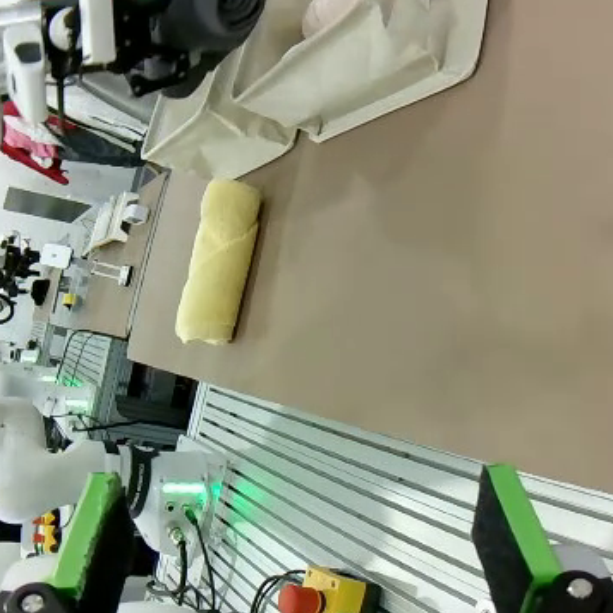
### From this photo, how wide is the yellow towel? Report lengths in mm. Roughly is fine. Leave out the unit.
76

### length the yellow towel please
Report lengths in mm. Roughly is fine. Leave out the unit.
212

